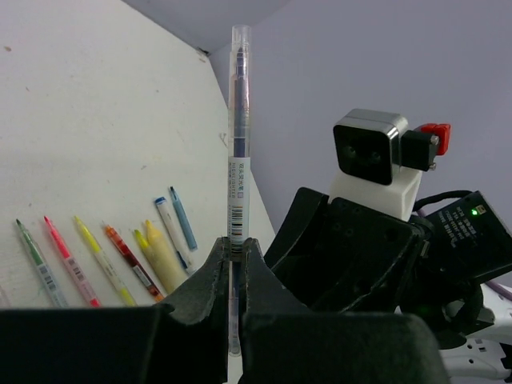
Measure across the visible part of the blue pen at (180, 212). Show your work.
Real size: about 10.6 cm
Edge pixels: (170, 186), (194, 249)
Size in pixels = sqrt((194 - 170)^2 + (249 - 186)^2) = 67 px
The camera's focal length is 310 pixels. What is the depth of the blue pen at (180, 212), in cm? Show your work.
Distance = focal length * real size / size in pixels = 310 * 10.6 / 67 = 49.0 cm
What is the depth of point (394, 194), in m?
0.20
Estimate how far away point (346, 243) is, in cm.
19.6
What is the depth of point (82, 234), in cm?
32.9
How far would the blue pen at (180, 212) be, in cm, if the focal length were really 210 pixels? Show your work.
Distance = focal length * real size / size in pixels = 210 * 10.6 / 67 = 33.2 cm
